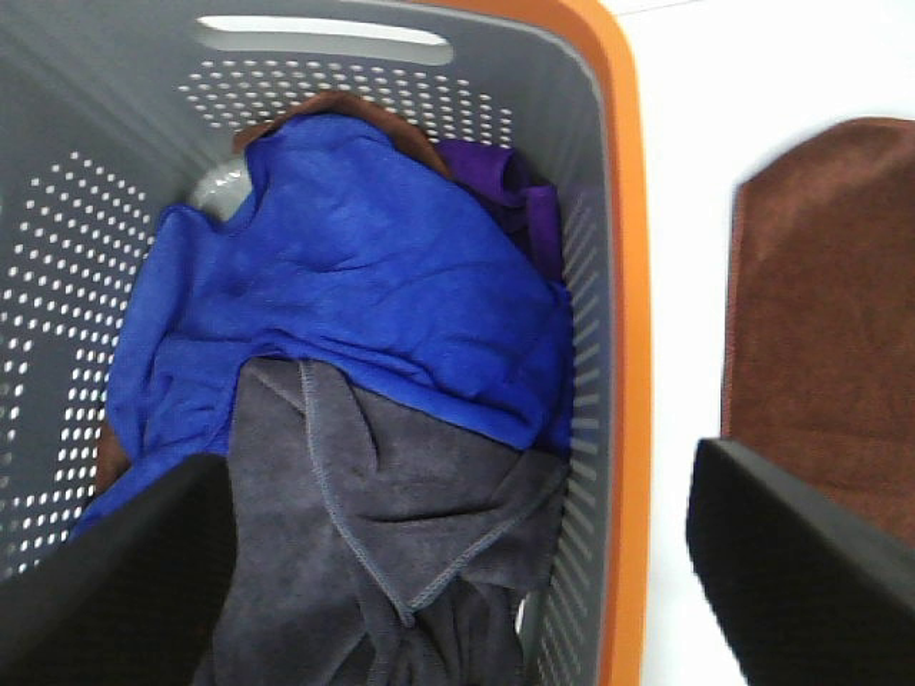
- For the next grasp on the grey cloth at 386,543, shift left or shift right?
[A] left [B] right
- [A] left
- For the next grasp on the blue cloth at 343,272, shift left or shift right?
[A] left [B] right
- [A] left
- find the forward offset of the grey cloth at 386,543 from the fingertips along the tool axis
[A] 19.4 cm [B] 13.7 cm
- [A] 19.4 cm
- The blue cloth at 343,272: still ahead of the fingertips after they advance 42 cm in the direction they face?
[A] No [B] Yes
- [A] No
